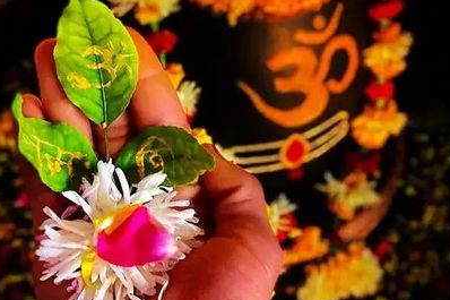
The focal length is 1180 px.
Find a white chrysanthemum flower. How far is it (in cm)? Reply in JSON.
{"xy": [117, 241], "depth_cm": 39.2}
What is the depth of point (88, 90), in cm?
41.9
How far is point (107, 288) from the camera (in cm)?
40.3
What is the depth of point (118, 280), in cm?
40.4
